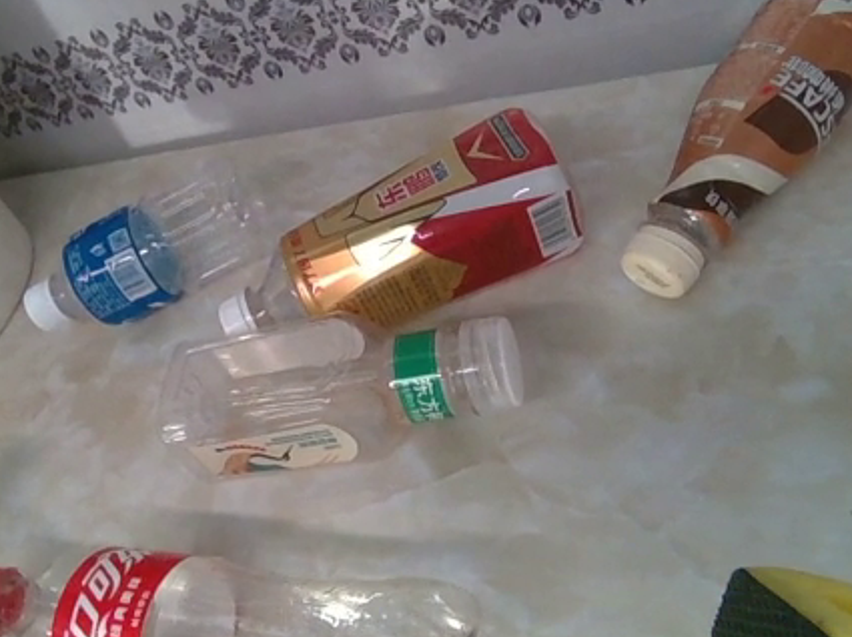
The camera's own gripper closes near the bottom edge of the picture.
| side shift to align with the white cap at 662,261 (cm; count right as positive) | 14.3 |
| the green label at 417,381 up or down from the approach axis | down |
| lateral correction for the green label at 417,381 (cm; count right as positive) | 3.6 |
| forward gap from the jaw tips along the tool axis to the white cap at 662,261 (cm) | 24.4 |
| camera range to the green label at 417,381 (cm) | 32.9 |
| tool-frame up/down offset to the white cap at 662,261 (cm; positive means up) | -5.5 |
